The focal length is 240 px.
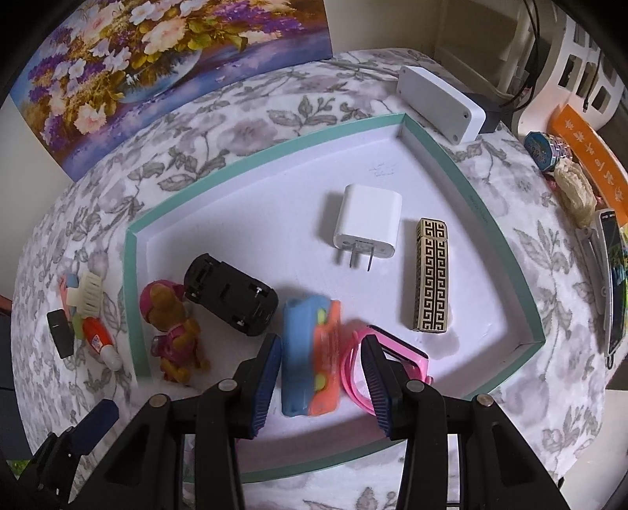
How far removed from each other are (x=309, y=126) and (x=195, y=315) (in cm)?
21.7

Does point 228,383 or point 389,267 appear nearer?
point 228,383

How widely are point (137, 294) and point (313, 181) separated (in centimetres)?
18.6

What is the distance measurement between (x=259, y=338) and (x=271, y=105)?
0.862 ft

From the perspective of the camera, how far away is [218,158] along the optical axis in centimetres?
22.3

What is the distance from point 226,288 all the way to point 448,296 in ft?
0.476

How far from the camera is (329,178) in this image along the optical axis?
0.643 ft

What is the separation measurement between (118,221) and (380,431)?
35.3 centimetres

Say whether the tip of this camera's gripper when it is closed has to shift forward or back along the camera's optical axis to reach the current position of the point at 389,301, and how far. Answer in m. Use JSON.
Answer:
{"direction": "forward", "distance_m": 0.032}

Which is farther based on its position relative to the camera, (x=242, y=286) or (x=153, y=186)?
(x=153, y=186)

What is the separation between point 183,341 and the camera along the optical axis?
5.55 inches

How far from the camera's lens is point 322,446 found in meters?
0.138

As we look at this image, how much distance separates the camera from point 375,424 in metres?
0.139

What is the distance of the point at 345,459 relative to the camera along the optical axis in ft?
0.373

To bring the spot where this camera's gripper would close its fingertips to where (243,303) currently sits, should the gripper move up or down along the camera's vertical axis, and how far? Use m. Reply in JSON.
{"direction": "up", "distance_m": 0.020}

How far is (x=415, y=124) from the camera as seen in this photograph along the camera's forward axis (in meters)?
0.176

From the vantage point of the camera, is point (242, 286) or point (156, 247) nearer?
point (242, 286)

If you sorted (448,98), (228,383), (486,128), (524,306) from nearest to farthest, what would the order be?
1. (228,383)
2. (524,306)
3. (448,98)
4. (486,128)

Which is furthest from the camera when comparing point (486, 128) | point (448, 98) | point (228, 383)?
point (486, 128)

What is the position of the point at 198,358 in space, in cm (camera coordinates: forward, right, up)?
(15.4, -8.8, -6.0)

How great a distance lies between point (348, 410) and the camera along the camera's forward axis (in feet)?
0.473

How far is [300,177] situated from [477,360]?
0.679ft

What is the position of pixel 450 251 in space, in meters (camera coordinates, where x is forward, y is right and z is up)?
(0.166, 0.102, 0.019)

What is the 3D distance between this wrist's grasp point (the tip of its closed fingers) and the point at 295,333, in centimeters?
1.5

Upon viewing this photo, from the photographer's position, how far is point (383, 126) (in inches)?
7.48

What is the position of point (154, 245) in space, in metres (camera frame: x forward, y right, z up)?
(0.199, -0.162, 0.031)

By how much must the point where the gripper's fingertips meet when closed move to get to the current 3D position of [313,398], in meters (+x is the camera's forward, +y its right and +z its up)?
(-0.004, -0.004, -0.033)
